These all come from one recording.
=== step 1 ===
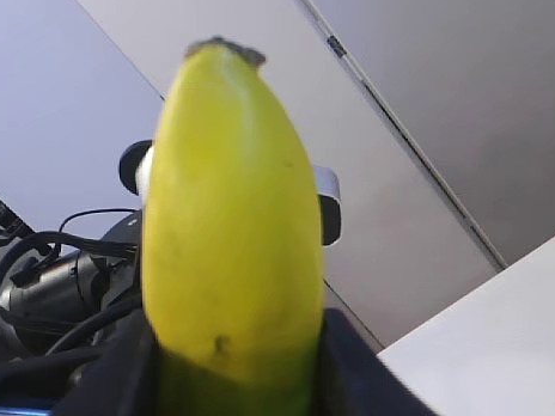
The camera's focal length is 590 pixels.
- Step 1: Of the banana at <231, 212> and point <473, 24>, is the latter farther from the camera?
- Yes.
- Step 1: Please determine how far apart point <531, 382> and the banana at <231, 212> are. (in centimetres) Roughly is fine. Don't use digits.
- Sixty-four centimetres.
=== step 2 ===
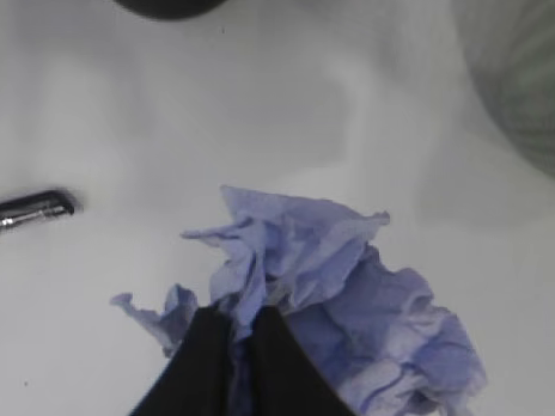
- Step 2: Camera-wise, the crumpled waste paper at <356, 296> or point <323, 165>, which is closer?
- The crumpled waste paper at <356, 296>.
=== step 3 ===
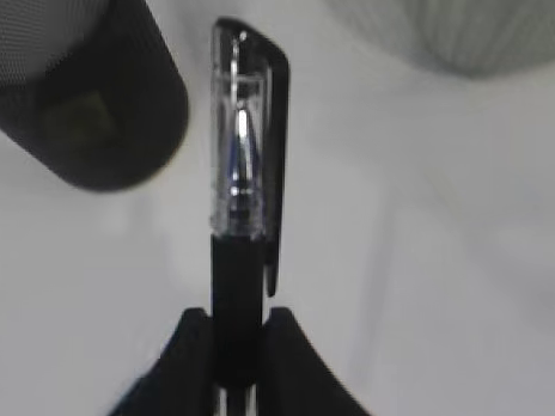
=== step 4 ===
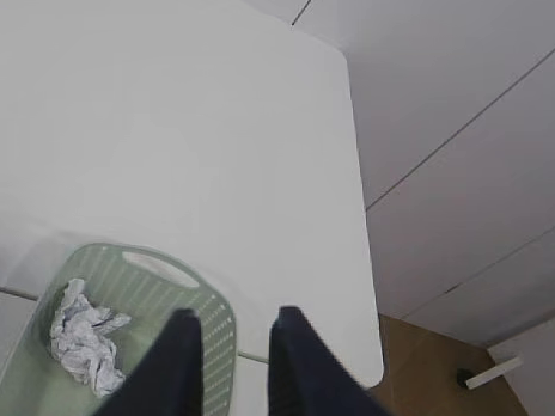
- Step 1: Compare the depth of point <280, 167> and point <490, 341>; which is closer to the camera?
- Point <280, 167>.
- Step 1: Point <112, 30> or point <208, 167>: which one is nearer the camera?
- Point <208, 167>.
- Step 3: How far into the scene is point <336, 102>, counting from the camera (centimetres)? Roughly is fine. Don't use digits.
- Twenty-nine centimetres.
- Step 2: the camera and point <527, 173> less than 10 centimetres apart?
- No.
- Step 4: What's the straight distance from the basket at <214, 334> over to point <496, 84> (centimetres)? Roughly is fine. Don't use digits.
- Seventy-eight centimetres.
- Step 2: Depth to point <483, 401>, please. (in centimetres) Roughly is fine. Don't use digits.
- Twenty-seven centimetres.
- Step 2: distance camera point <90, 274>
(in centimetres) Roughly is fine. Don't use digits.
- Twenty-six centimetres.
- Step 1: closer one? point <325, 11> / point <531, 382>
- Point <531, 382>.
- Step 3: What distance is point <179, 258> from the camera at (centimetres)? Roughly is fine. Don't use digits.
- Twenty-eight centimetres.
